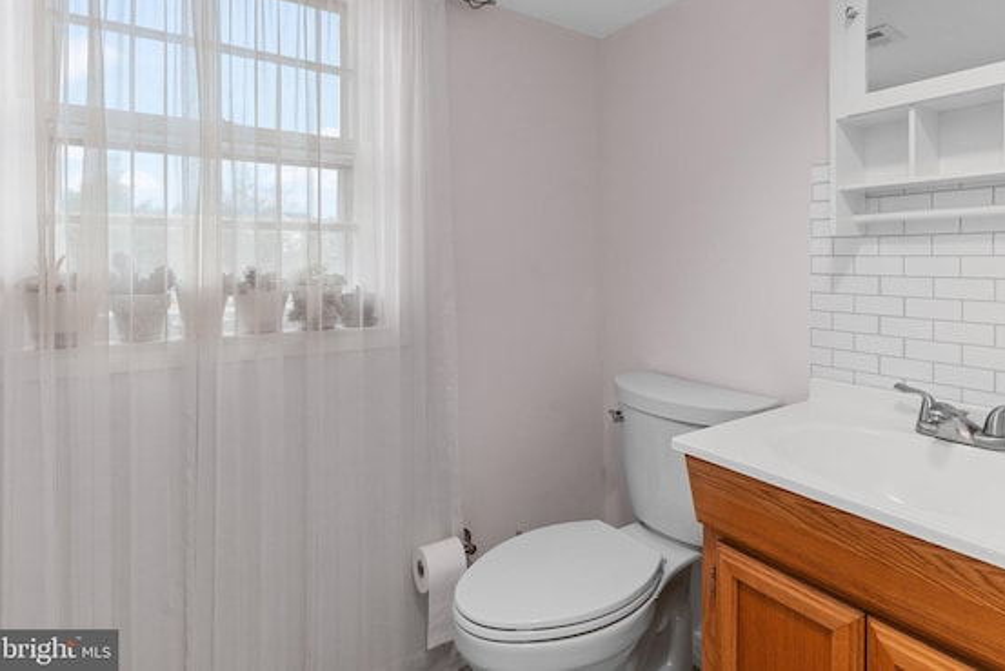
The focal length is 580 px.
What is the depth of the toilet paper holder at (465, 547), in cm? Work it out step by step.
Opposite edges: (416, 571), (476, 544)
Actual span ≈ 21.4 cm
Apparent span = √((476 - 416)² + (571 - 544)²) = 66 px
Distance from the camera = focal length × actual span / apparent span = 580 × 21.4 / 66 = 188.1 cm
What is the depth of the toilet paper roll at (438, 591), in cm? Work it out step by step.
Opposite edges: (432, 541), (450, 642)
Actual span ≈ 30.4 cm
Apparent span = √((450 - 432)² + (642 - 541)²) = 103 px
Distance from the camera = focal length × actual span / apparent span = 580 × 30.4 / 103 = 171.2 cm
